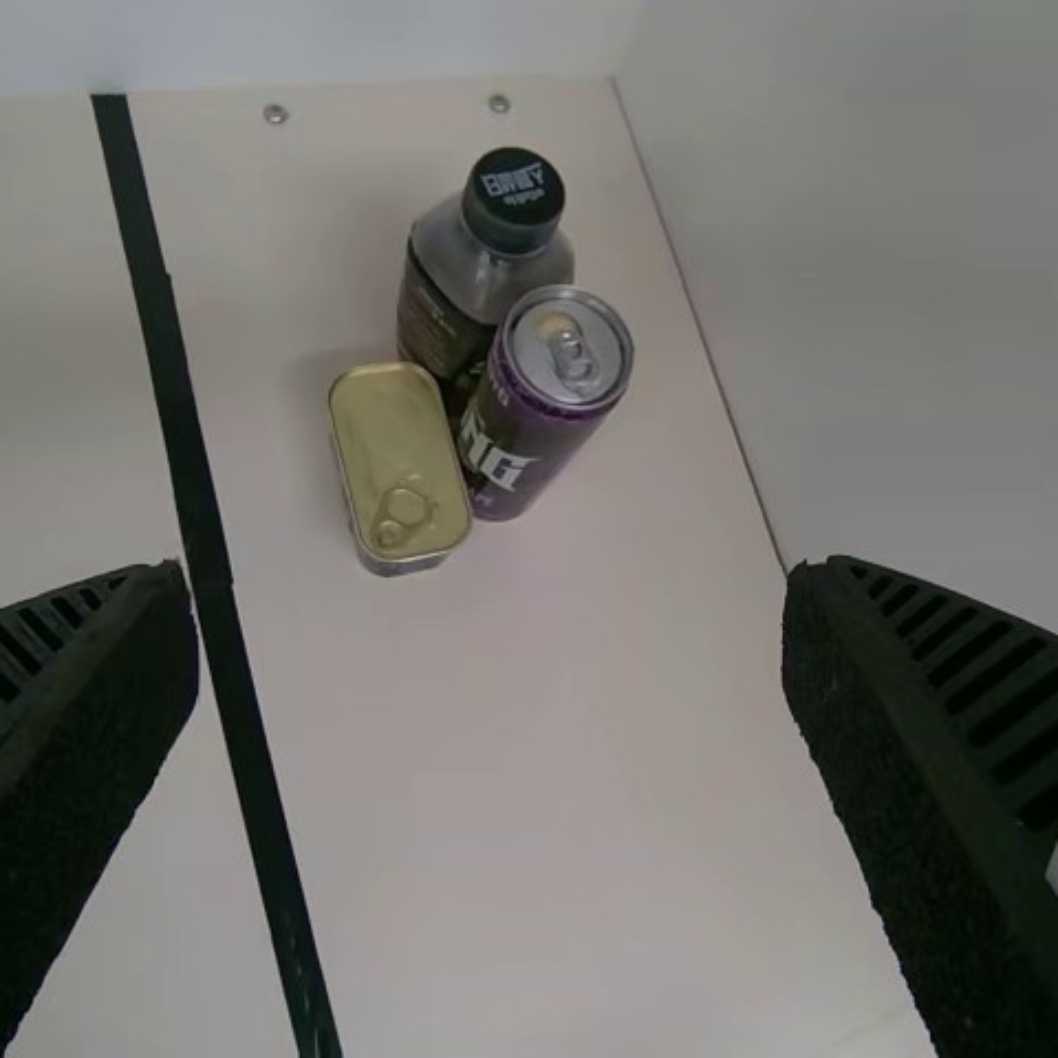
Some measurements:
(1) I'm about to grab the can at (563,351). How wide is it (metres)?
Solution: Probably around 0.053 m.
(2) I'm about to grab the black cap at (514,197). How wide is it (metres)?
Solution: Probably around 0.040 m.
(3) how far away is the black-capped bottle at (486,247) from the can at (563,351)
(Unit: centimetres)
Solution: Roughly 5.6 cm.
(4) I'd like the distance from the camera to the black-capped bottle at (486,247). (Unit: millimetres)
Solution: Looks like 356 mm.
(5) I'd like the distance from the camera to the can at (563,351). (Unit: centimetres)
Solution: Approximately 34.5 cm.
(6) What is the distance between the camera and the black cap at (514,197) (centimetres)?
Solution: 34.2 cm or so.
